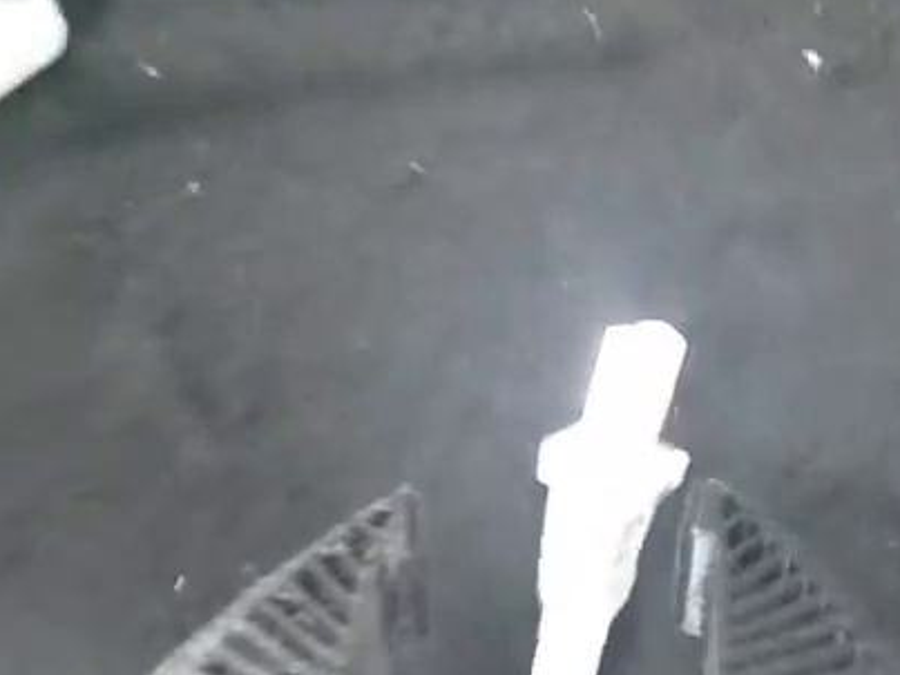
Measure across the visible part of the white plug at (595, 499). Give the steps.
Actual size ≈ 4.6 cm
Edge pixels: (536, 641), (669, 326)
Size in the image = √((669 - 536)² + (641 - 326)²) = 342 px
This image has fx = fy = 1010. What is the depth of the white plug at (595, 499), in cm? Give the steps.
Distance from the camera = focal length × actual size / size in the image = 1010 × 4.6 / 342 = 13.6 cm
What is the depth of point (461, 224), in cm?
14.0
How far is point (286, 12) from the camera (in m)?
0.143
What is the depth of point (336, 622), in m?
0.101
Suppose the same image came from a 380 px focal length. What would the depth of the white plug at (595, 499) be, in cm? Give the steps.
Distance from the camera = focal length × actual size / size in the image = 380 × 4.6 / 342 = 5.1 cm
